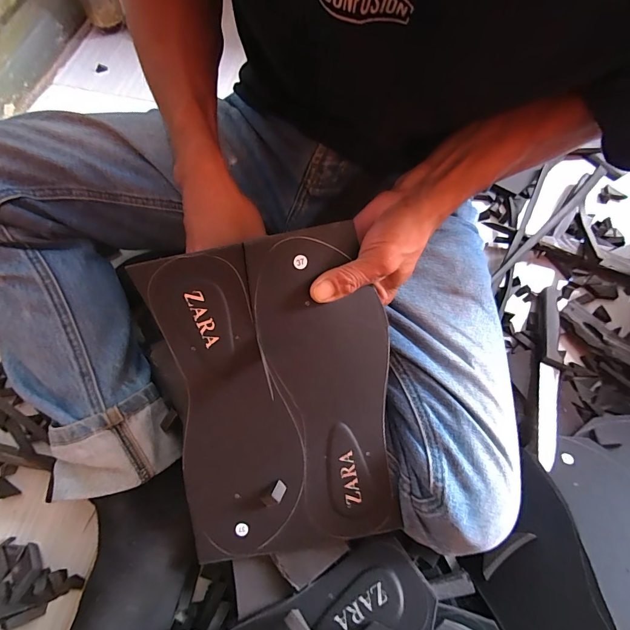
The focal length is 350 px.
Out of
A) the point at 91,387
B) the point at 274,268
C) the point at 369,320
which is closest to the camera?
the point at 274,268

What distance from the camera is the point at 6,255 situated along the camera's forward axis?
1.055 ft

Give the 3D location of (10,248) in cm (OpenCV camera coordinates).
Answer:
(-28.0, -6.1, 32.2)

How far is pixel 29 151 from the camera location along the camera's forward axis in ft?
1.044

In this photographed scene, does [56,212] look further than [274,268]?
Yes

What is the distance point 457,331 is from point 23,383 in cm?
41.3

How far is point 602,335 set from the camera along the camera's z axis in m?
0.439

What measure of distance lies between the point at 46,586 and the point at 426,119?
560 mm

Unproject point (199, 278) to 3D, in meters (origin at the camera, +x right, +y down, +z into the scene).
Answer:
(-0.087, -0.027, 0.264)

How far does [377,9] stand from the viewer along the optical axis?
8.25 inches

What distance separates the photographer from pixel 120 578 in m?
0.293

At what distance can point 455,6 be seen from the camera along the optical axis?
0.273 metres

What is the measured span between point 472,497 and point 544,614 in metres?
0.109

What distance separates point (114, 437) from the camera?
32.1 cm

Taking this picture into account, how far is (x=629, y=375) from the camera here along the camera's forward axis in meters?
0.423

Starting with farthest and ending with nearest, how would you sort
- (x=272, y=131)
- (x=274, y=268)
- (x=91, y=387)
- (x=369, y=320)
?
(x=272, y=131) > (x=91, y=387) > (x=369, y=320) > (x=274, y=268)

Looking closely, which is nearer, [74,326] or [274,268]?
[274,268]

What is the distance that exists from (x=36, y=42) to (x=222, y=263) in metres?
0.694

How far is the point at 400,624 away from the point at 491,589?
9.0 cm

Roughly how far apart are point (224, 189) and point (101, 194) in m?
0.144

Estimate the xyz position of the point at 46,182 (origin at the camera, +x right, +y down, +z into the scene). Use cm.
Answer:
(-25.4, -12.5, 33.2)

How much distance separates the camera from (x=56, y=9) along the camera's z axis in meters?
0.633

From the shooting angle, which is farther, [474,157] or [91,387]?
[91,387]
